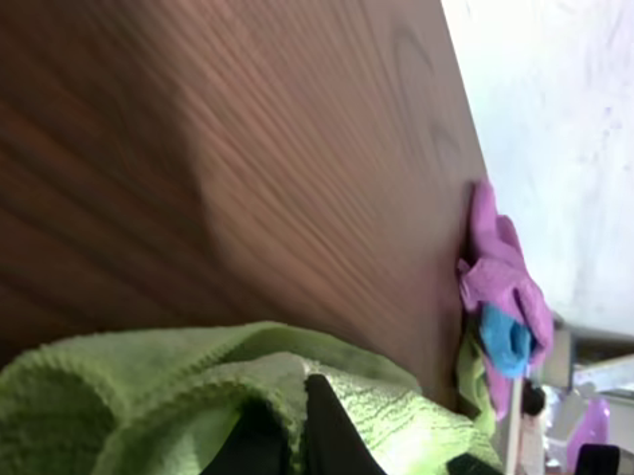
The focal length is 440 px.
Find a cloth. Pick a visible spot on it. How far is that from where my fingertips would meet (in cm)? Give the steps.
Where the fingertips would meet: pixel (286, 396), depth ≈ 9.5 cm
Cloth: pixel (507, 336), depth ≈ 47.0 cm
Forward = object depth - fingertip depth = 47.0 - 9.5 = 37.5 cm
Right of the fingertips ≈ 23.5 cm
Down from the fingertips ≈ 6.8 cm
Distance = √(forward² + right² + down²) = √(37.5² + 23.5² + 6.8²) = 44.8 cm
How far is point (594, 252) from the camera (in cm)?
80.6
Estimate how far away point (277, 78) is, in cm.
17.4
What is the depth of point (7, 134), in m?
0.093
